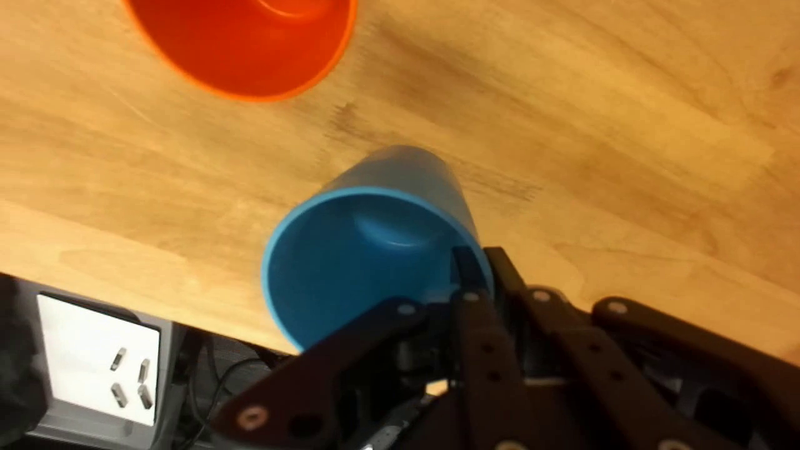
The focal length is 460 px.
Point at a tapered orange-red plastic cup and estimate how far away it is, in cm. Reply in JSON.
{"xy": [257, 49], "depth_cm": 21.4}
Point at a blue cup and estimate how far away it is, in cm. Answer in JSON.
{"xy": [359, 247], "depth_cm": 22.4}
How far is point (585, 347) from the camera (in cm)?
9.7
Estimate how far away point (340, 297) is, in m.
0.20
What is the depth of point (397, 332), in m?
0.11
